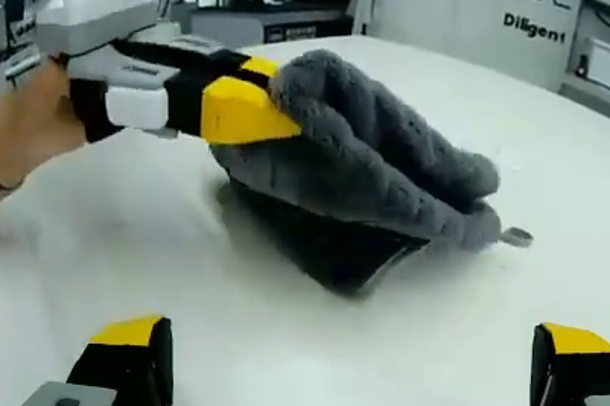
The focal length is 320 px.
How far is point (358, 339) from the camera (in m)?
0.162
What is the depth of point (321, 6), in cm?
237.5
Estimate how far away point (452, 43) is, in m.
2.391
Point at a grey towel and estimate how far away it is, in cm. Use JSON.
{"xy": [365, 164], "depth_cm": 14.2}
